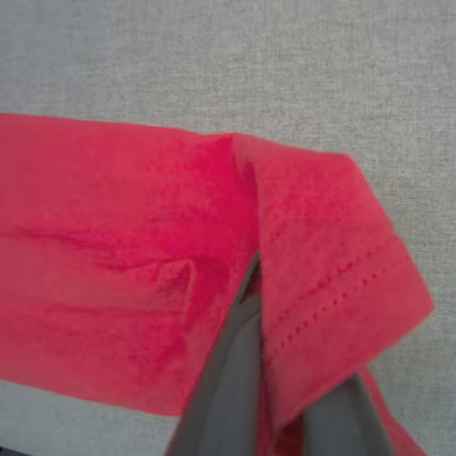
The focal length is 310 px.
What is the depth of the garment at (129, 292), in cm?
16.1
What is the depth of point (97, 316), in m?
0.160
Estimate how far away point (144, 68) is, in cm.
15.1
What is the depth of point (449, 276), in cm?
13.1
